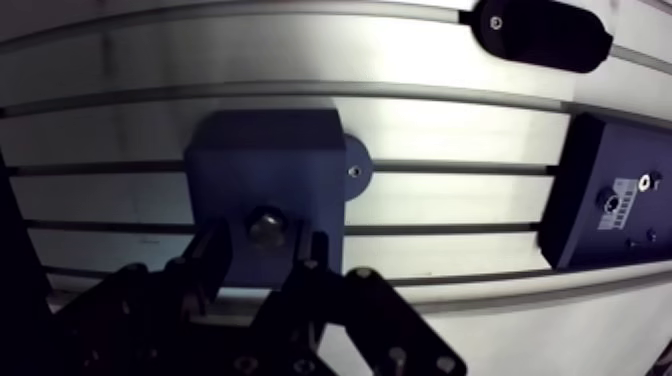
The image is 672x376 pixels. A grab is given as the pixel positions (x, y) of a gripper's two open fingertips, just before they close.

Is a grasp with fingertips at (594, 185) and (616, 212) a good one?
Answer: Yes

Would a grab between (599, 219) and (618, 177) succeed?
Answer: Yes

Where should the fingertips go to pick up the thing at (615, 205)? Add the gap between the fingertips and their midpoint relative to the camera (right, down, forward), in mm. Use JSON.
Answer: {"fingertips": [[592, 218], [618, 177]], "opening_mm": 42, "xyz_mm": [228, 0, 259]}

